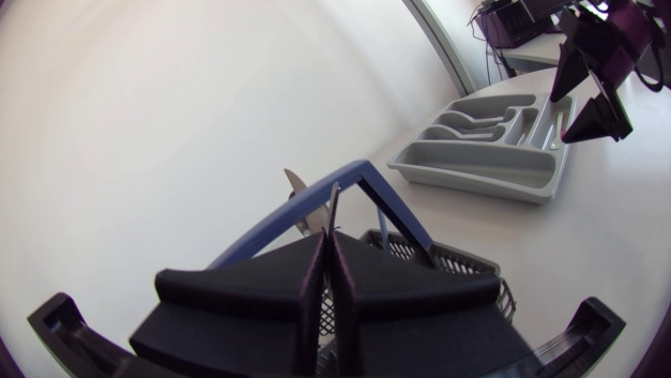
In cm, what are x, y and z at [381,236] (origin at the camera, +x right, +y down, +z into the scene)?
(4.6, 4.7, 23.6)

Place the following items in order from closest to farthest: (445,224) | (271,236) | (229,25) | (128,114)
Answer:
1. (271,236)
2. (445,224)
3. (128,114)
4. (229,25)

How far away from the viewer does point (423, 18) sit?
2.035ft

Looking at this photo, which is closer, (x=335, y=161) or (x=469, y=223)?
(x=469, y=223)

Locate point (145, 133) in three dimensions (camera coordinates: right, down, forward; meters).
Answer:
(-0.534, -0.147, 0.513)

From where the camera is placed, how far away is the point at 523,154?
0.925 feet

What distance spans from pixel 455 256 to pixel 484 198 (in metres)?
0.211

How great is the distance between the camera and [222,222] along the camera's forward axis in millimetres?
633

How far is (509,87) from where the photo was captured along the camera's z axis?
0.534m

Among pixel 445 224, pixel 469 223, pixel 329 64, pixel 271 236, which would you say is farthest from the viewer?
pixel 329 64

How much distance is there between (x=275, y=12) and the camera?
0.636 m

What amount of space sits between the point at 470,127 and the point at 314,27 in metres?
0.605

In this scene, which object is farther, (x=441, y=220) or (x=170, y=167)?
(x=170, y=167)

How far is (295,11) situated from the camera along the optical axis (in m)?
0.664

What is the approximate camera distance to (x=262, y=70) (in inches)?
25.37

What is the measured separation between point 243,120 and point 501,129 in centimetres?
63.8

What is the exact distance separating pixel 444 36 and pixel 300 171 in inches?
25.65

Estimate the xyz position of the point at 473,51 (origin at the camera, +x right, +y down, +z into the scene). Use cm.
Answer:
(77.4, -73.7, 102.3)

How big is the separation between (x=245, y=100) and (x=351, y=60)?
398mm

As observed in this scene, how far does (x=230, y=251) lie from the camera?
0.120 meters

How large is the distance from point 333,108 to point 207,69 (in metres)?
0.419

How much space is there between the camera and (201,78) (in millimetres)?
570

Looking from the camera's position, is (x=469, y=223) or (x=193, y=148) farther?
(x=193, y=148)
